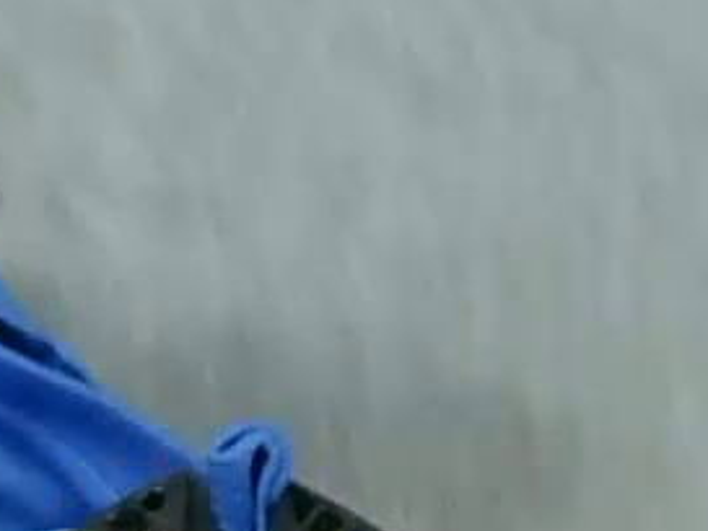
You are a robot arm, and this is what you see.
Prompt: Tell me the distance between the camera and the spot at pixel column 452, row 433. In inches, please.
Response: 15 inches

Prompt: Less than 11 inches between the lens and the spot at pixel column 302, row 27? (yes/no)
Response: no

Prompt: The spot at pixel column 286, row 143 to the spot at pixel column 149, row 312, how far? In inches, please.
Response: 3 inches

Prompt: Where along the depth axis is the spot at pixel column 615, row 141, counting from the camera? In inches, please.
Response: 17 inches

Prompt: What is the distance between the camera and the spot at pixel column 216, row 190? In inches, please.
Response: 14 inches

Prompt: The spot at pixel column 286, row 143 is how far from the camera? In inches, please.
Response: 15 inches

